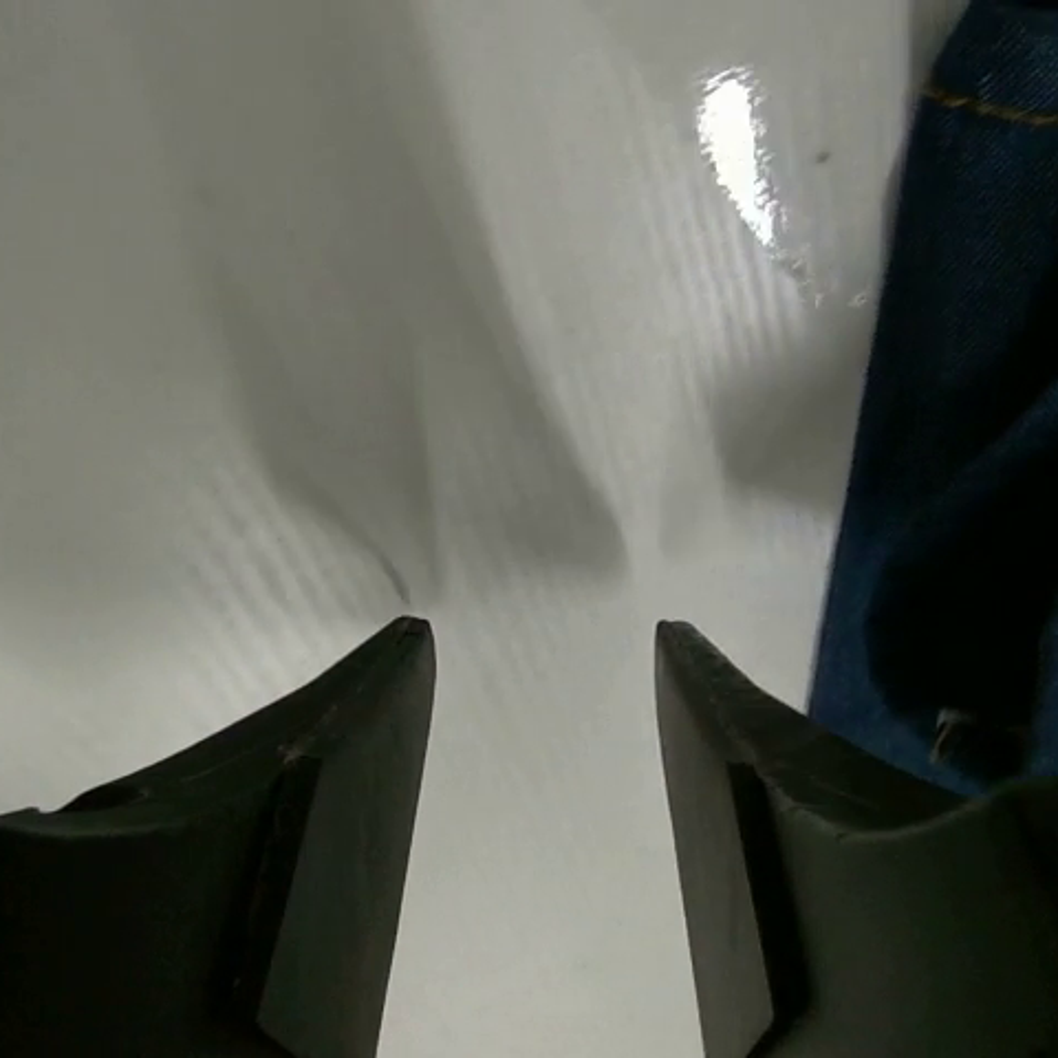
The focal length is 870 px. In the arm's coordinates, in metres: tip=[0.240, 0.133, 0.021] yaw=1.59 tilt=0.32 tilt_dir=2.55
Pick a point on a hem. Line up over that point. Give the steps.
Hem: pixel (1054, 441)
Where the gripper would land: (531, 593)
Error right in the image ≈ 0.089 m
Error up in the image ≈ 0.029 m
Image right, in the arm's axes = (cos(yaw), sin(yaw)) = (cos(1.59), sin(1.59)) = (-0.019, 1.000)
Image up, in the arm's axes = (-sin(yaw), cos(yaw)) = (-1.000, -0.019)
Move = error right · image right + error up · image up = 0.089 · (-0.019, 1.000) + 0.029 · (-1.000, -0.019) = (-0.031, 0.088) m
Target = tip + move = (0.240, 0.133) + (-0.031, 0.088) = (0.209, 0.221) m
Length of the move = √((-0.031)² + 0.088²) = 0.093 m
Lined up before the move (within 0.02 m)? 0.093 ≥ 0.02, so no
